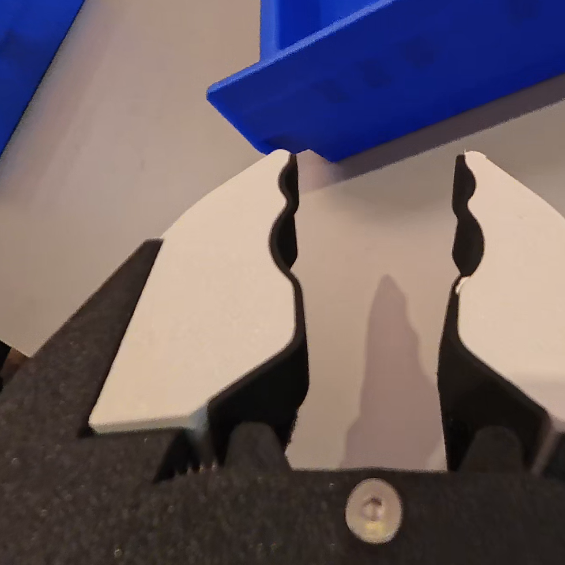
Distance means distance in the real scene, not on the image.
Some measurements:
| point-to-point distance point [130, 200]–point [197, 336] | 35 cm. |
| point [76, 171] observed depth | 47 cm. |
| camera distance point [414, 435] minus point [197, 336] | 14 cm. |
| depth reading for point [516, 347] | 7 cm. |
